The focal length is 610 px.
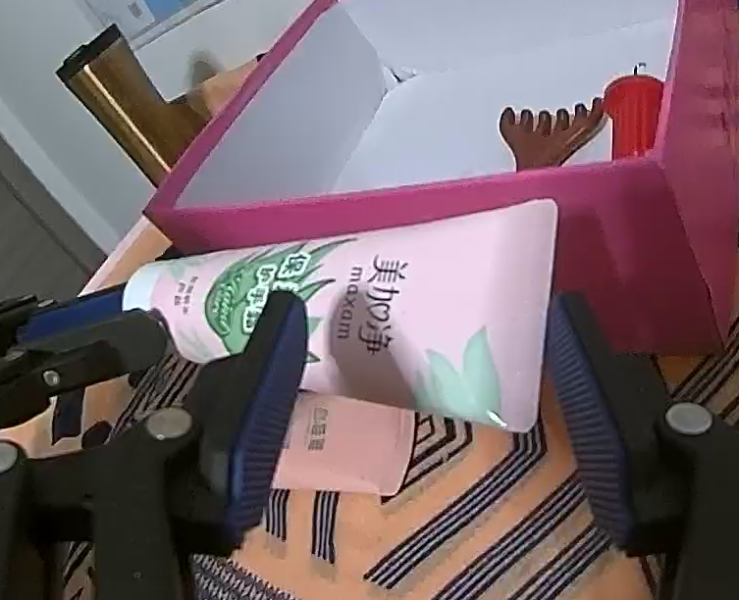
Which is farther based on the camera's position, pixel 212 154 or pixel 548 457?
pixel 212 154

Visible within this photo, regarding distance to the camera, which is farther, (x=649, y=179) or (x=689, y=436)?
(x=649, y=179)

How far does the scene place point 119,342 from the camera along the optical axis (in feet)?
0.590

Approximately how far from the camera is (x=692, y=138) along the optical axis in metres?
0.160

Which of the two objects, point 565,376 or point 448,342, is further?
point 448,342

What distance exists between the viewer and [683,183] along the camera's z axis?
0.494 ft

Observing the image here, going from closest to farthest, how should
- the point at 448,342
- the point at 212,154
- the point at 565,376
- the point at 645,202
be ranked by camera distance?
1. the point at 565,376
2. the point at 448,342
3. the point at 645,202
4. the point at 212,154

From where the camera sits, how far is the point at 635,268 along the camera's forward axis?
0.176 metres

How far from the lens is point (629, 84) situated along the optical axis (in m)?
0.261

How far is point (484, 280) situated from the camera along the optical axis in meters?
0.127

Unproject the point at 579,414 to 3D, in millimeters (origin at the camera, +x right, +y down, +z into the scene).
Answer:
(34, 20, 96)

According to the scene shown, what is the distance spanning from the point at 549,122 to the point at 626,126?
2.61 inches

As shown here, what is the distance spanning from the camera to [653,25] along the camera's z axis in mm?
326

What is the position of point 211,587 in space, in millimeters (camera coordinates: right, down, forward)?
(-78, 146, 270)

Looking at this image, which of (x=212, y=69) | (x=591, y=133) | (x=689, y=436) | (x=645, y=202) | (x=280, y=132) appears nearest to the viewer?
(x=689, y=436)

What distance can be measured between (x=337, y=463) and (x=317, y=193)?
22.8 centimetres

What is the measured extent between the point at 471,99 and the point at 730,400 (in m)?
0.287

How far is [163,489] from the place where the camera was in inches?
2.86

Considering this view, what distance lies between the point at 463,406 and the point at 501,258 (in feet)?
0.108

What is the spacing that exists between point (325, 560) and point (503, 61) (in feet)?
1.148

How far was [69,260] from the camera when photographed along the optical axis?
4.877ft

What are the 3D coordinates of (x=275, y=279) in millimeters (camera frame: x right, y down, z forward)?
(-25, -5, 160)

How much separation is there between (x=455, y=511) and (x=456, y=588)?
0.034 m
